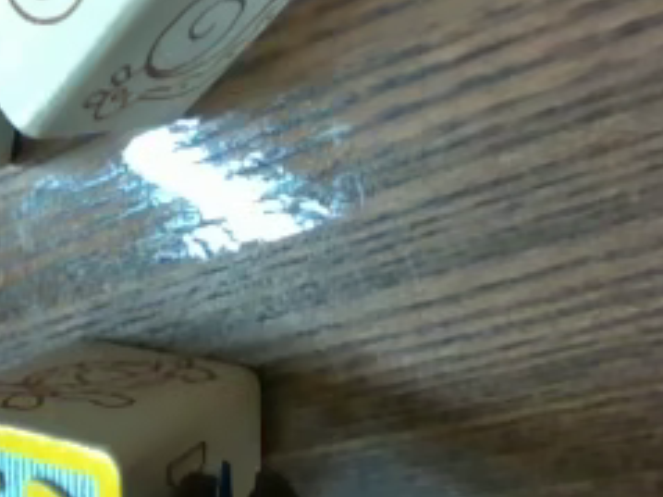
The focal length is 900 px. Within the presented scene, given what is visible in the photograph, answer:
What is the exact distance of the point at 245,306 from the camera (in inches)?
4.45

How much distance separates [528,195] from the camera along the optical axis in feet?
0.319

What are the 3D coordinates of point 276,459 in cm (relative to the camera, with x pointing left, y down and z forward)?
(0.7, 2.6, 11.5)

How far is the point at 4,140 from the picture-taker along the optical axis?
120 mm

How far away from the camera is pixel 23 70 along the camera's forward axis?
3.30 inches

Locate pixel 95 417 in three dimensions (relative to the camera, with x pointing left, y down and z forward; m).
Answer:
(0.025, 0.018, 0.094)

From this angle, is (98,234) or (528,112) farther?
(98,234)

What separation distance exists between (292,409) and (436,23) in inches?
1.95

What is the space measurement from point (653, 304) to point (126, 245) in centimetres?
6.5

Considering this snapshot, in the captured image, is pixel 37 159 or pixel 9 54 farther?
pixel 37 159

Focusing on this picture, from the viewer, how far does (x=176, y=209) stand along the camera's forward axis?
0.115 meters

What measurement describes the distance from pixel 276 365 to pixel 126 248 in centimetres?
2.6

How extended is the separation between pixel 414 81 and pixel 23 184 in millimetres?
59

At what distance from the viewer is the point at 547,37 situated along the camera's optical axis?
0.094 meters

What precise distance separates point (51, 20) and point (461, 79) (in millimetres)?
44

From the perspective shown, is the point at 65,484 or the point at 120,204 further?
the point at 120,204

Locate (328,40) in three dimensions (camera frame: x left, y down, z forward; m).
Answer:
(0.000, -0.024, 0.103)

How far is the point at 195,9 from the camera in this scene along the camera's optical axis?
0.086 m

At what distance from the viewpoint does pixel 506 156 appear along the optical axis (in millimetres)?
98

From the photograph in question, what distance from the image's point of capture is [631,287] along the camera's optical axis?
0.312 feet

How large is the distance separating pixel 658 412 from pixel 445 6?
47 mm
